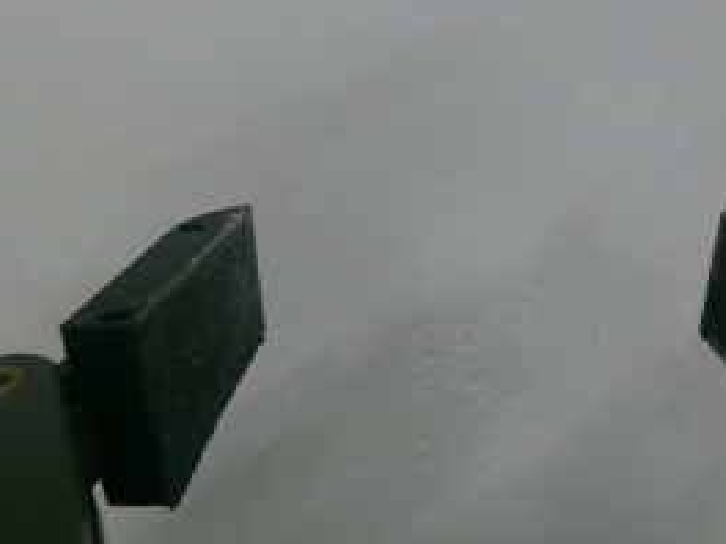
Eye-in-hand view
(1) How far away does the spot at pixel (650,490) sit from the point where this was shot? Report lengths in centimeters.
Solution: 11.9 centimeters or so.
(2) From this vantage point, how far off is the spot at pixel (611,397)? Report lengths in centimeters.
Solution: Depth: 12.7 centimeters.
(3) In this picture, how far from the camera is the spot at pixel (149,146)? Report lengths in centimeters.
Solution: 16.2 centimeters, roughly.
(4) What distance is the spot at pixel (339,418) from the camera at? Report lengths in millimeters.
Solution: Depth: 132 millimeters.
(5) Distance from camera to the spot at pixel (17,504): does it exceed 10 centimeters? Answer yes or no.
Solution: no
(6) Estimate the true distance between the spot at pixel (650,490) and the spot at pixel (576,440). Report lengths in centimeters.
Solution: Roughly 1.8 centimeters in a straight line.
